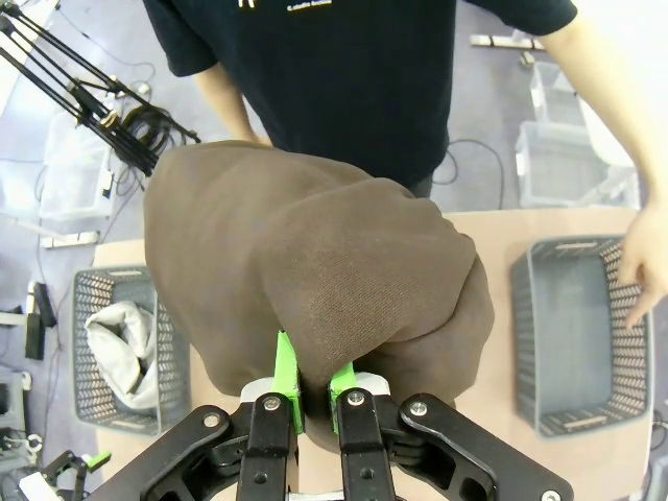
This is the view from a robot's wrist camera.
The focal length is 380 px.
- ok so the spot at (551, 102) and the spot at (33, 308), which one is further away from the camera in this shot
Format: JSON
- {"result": "spot at (33, 308)"}
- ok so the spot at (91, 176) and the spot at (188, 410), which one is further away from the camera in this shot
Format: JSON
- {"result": "spot at (91, 176)"}
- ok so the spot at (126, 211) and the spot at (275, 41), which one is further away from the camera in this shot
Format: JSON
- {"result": "spot at (126, 211)"}
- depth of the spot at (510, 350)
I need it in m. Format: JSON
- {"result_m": 0.60}
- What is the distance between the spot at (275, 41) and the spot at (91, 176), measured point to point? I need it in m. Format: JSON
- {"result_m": 1.98}
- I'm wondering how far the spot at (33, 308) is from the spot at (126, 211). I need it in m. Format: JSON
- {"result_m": 0.88}
